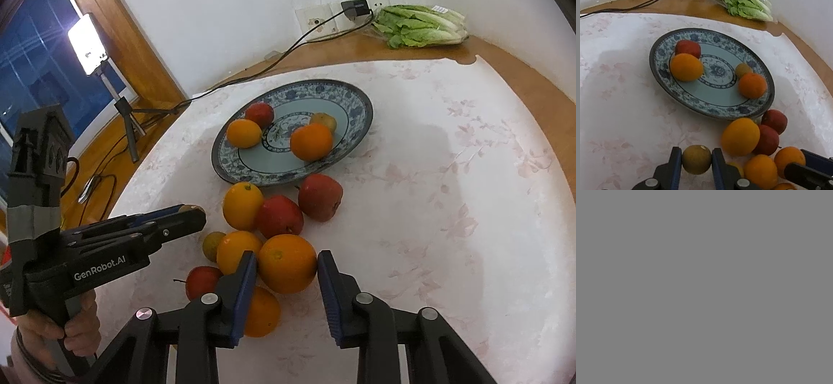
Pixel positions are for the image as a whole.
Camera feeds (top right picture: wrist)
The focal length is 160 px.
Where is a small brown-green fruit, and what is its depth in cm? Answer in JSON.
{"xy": [696, 159], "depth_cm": 11.0}
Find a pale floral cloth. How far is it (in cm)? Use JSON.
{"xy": [584, 102], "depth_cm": 14.4}
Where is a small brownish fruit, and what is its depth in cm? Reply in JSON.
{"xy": [743, 69], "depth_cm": 20.4}
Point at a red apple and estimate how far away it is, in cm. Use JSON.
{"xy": [688, 48], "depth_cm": 18.7}
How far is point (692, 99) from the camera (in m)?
0.173
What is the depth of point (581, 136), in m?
0.125
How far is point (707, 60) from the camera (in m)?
0.223
